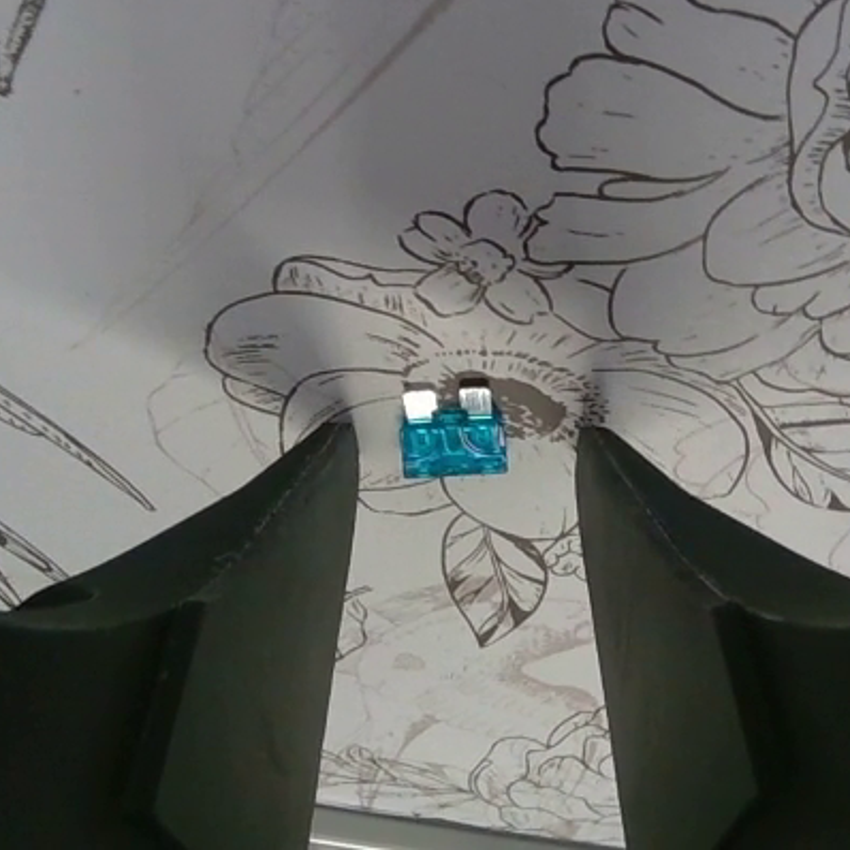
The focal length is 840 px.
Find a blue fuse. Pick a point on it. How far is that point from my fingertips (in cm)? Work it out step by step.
Where the fingertips would meet: pixel (438, 441), depth ≈ 15.0 cm
Blue fuse: pixel (445, 438), depth ≈ 14.5 cm
Forward = object depth - fingertip depth = 14.5 - 15.0 = -0.5 cm
Right of the fingertips ≈ 0.1 cm
Down from the fingertips ≈ -0.1 cm
Total distance = √(forward² + right² + down²) = √((-0.5)² + 0.1² + (-0.1)²) = 0.5 cm
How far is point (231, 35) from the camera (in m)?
0.103
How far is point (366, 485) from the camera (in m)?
0.161
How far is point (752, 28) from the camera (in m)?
0.103
